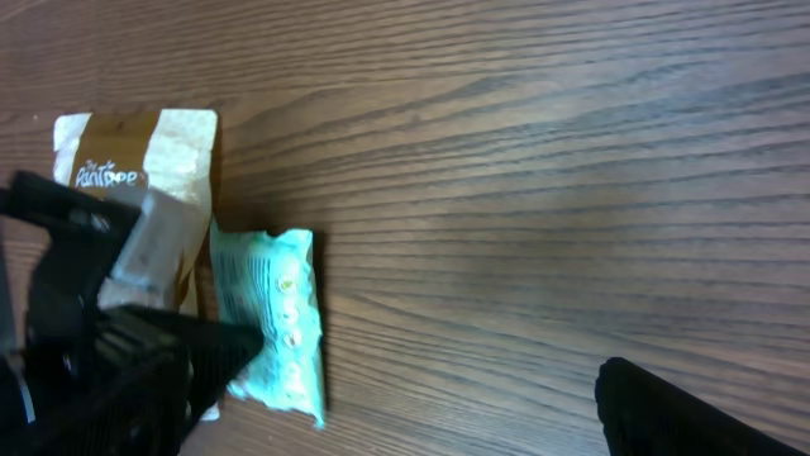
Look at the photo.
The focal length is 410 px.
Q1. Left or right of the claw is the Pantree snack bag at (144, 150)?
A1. left

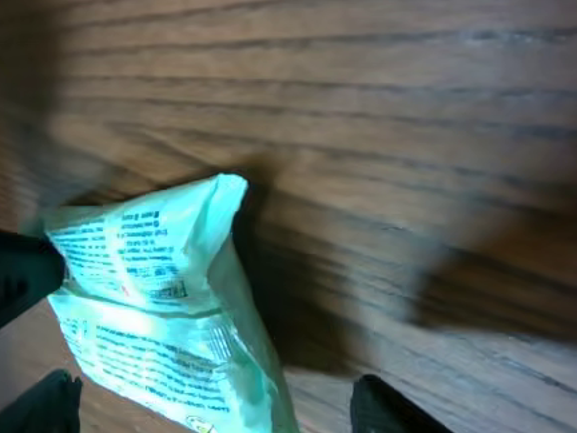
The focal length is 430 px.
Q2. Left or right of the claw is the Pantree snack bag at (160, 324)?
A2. left

